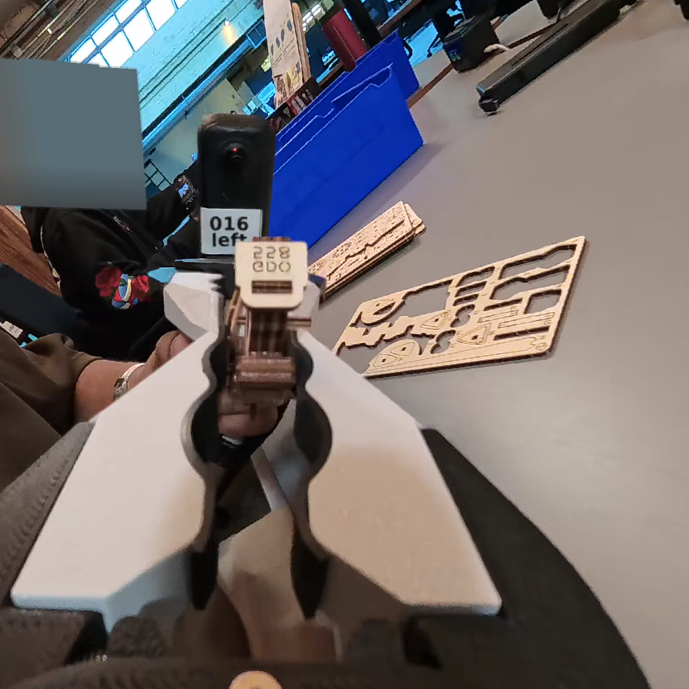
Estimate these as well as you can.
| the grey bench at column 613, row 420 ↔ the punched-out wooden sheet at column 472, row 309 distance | 12.6 cm |
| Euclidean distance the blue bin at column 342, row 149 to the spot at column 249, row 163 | 36.6 cm |
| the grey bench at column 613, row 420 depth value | 20.1 cm |
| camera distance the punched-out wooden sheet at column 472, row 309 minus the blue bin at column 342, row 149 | -30.2 cm |
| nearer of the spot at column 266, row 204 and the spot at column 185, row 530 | the spot at column 185, row 530 |
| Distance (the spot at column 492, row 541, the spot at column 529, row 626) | 1.3 cm |
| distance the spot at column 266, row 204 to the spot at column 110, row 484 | 24.8 cm |
